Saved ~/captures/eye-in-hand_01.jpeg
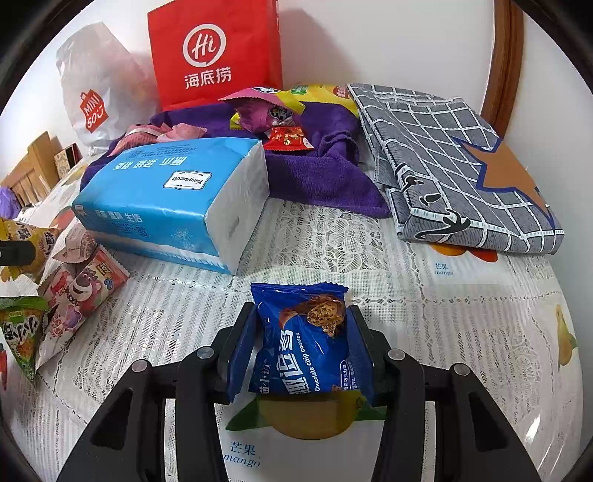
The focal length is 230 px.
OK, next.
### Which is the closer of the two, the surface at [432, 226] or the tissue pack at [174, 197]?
the tissue pack at [174, 197]

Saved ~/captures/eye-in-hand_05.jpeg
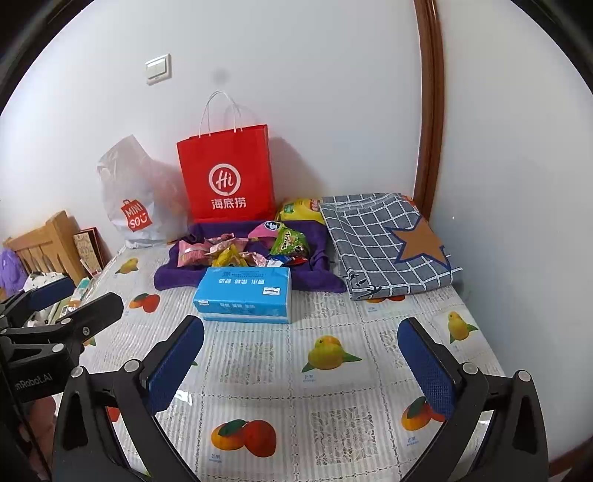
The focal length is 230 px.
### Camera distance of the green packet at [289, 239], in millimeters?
467 millimeters

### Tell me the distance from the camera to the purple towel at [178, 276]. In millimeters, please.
424 millimeters

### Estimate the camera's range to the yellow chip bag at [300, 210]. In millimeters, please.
611 millimeters

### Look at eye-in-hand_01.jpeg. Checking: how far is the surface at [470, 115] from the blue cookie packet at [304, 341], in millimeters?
420 millimeters

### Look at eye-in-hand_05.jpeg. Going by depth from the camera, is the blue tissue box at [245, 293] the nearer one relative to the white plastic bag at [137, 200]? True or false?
true

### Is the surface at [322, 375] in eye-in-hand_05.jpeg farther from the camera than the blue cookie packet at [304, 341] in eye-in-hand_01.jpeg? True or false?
true

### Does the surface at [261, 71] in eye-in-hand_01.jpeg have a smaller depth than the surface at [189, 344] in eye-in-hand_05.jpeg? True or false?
false

